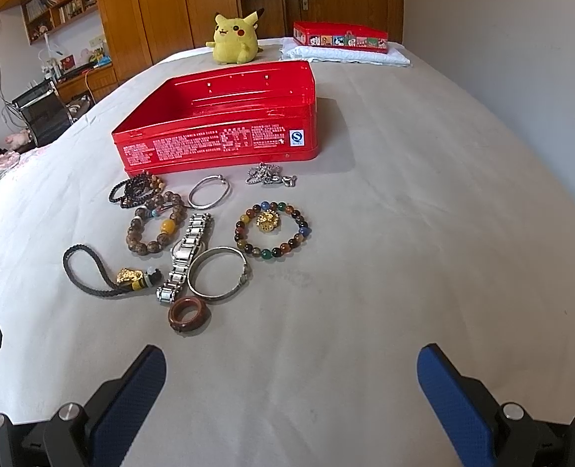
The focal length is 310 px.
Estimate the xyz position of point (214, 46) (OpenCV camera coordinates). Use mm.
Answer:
(-206, -540, 740)

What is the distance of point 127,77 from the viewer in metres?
2.047

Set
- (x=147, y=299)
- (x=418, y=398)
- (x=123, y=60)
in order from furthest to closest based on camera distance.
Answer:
(x=123, y=60)
(x=147, y=299)
(x=418, y=398)

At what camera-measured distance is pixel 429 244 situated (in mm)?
240

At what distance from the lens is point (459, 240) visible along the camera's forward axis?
0.792 ft

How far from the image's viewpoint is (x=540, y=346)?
6.30 inches

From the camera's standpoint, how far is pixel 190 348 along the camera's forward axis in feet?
0.619

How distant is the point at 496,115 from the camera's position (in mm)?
1119

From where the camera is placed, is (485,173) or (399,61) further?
(399,61)

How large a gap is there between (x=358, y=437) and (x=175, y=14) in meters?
2.519

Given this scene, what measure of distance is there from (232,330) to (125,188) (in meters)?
0.238

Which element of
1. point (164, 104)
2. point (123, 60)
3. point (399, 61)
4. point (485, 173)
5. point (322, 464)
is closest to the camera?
point (322, 464)

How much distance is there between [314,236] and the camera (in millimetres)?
256

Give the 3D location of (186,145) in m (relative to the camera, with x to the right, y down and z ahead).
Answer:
(-0.116, -0.104, 0.330)

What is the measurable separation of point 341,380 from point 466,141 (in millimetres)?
386

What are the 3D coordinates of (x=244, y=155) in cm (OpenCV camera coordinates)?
(-4.9, -9.0, 34.0)

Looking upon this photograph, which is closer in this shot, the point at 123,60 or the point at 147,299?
the point at 147,299

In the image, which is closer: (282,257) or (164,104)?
(282,257)

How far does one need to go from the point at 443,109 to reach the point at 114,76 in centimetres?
257.3

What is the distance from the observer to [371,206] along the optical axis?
278 mm

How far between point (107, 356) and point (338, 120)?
40.4 centimetres

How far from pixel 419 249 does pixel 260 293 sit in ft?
0.440

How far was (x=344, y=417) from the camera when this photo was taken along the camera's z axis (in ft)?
0.489
